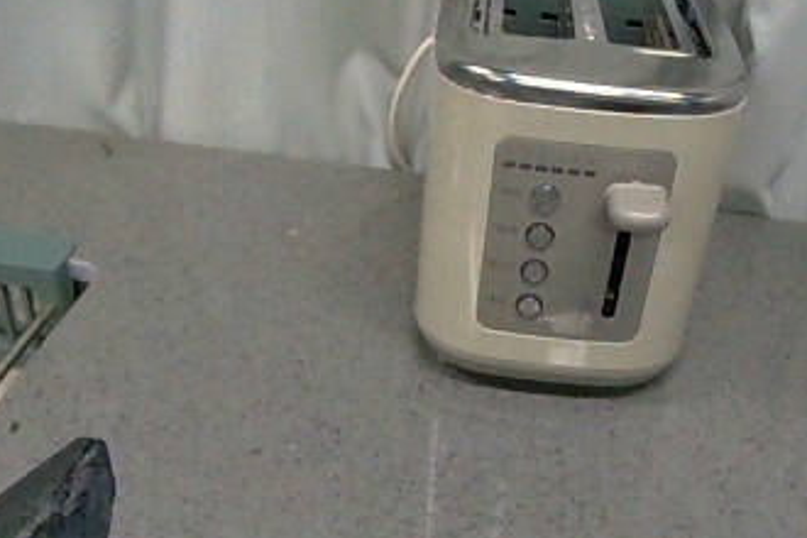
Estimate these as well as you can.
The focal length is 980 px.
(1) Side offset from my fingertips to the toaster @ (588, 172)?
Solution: 2.7 inches to the right
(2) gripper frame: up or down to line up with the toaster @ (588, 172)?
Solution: down
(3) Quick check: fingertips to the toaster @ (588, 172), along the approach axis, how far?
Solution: 13.4 inches
